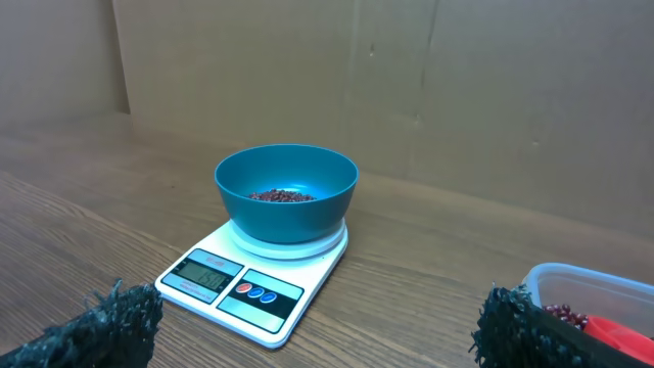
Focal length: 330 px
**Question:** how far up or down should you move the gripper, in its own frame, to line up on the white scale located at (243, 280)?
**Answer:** It's 16.0 cm down in the gripper's frame.

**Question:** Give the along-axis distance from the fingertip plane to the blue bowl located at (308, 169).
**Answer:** 36.1 cm in the pointing direction.

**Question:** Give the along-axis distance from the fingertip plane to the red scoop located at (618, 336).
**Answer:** 11.7 cm in the pointing direction.

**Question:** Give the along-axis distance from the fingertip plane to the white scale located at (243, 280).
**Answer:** 19.3 cm in the pointing direction.

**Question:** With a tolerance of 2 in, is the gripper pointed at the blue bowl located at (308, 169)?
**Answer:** No

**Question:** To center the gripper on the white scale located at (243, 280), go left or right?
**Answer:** Looks like left.

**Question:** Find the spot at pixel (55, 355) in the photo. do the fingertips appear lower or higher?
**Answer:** In the photo, the fingertips appear higher than the spot at pixel (55, 355).

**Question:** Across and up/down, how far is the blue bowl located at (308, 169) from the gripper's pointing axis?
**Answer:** It's 2.5 cm left and 10.6 cm down.

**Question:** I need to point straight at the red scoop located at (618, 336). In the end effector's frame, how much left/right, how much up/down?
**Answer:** Go 23.3 cm right and 14.9 cm down.

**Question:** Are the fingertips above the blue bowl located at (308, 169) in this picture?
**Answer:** No.

